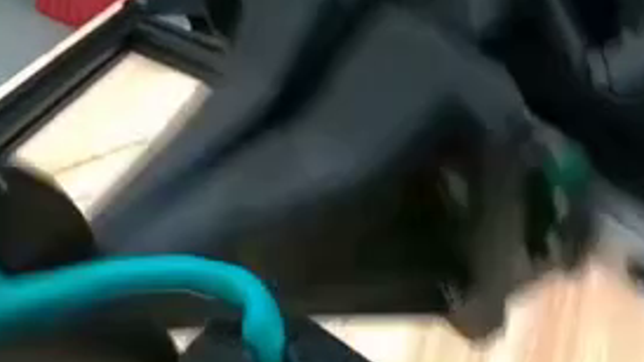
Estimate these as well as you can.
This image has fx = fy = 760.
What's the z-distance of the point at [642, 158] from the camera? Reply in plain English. The camera is separated from the point at [642, 158] by 0.132 m.
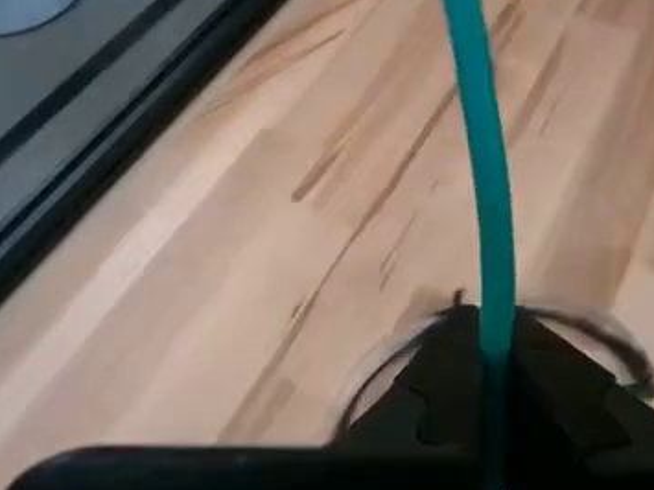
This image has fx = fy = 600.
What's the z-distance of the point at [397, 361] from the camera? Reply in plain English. The camera is separated from the point at [397, 361] by 0.272 m.
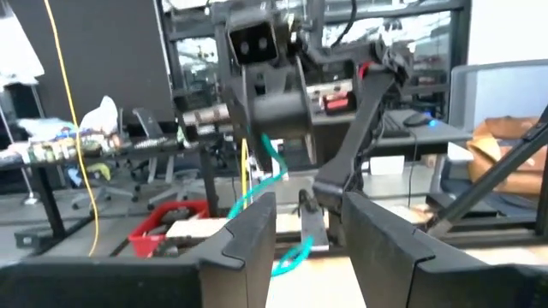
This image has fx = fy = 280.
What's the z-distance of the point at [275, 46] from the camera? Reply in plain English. The camera is separated from the point at [275, 46] by 0.269 m.
